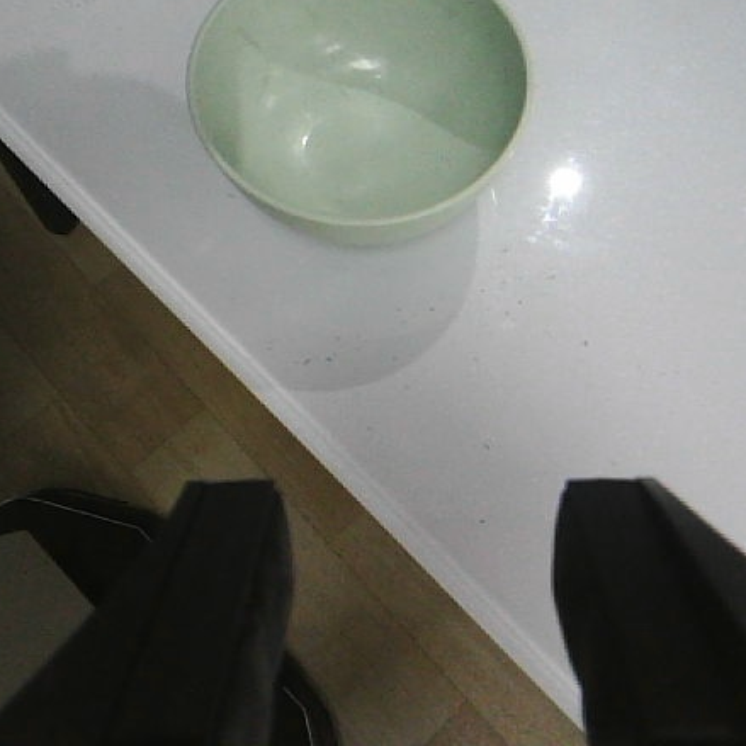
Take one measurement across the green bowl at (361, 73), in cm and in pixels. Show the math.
True size ≈ 12.7 cm
Edge pixels: (218, 2), (495, 168)
Size in the image = √((495 - 218)² + (168 - 2)²) = 323 px
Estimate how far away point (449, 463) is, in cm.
33.1
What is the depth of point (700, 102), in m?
0.400
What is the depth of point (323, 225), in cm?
29.6
